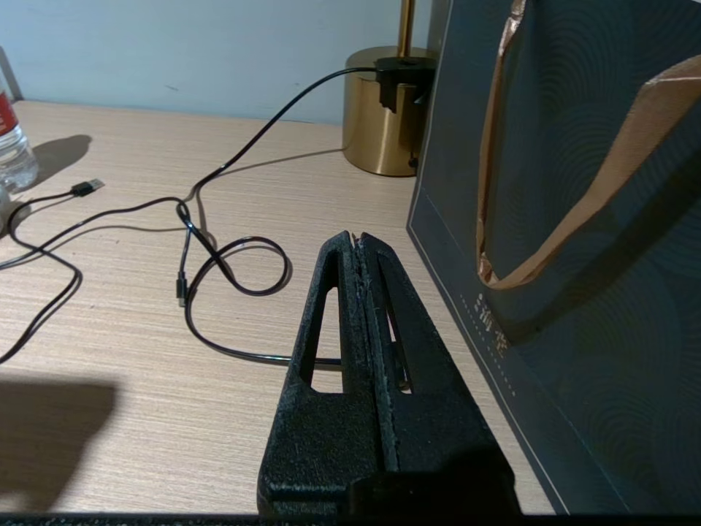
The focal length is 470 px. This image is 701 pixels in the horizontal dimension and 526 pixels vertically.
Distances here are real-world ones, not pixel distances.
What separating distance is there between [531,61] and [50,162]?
49.8cm

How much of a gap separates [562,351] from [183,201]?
0.36 meters

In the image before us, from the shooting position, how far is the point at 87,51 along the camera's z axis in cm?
55.9

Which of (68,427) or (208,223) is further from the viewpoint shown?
(208,223)

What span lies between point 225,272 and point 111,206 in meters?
0.16

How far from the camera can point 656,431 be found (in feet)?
0.65

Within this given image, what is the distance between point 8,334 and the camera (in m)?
0.33

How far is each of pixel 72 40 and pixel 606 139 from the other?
2.006ft

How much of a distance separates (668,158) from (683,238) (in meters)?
0.03

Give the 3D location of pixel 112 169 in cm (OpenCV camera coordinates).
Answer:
(-25.9, -10.2, 49.4)

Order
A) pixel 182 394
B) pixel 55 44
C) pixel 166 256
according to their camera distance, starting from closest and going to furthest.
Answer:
pixel 182 394 < pixel 166 256 < pixel 55 44

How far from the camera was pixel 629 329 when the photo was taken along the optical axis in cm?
20.5

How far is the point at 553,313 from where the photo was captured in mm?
253

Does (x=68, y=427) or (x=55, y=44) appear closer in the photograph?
(x=68, y=427)

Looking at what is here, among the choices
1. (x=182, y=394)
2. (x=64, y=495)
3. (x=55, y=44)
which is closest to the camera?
(x=64, y=495)

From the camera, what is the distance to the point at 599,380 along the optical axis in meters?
0.23

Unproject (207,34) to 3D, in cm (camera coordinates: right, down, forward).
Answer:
(-16.8, -26.8, 54.1)

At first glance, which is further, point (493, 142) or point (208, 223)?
point (208, 223)

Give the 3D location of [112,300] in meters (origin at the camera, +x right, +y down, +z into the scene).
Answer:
(-0.189, 0.030, 0.360)

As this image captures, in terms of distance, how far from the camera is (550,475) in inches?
10.66

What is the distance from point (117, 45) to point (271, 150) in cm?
23.6

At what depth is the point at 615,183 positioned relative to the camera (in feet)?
0.52

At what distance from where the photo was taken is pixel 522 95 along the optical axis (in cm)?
25.2
